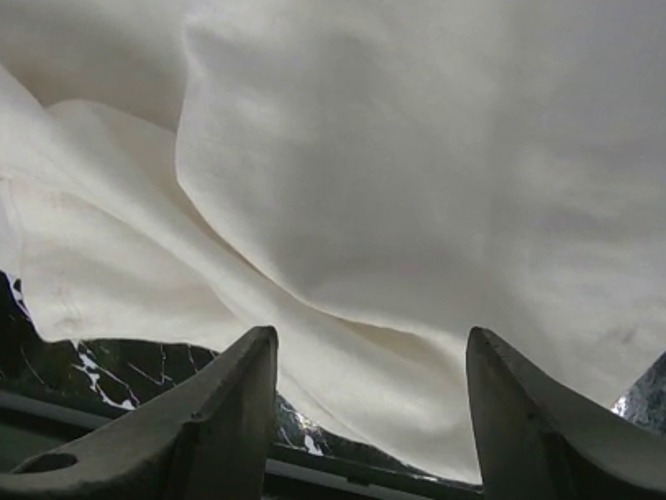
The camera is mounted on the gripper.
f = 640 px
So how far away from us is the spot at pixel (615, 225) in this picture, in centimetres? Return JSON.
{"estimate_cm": 16.3}
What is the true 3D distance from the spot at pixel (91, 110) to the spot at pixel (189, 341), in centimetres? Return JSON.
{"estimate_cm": 8.2}
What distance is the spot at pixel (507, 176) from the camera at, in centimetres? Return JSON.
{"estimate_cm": 16.7}
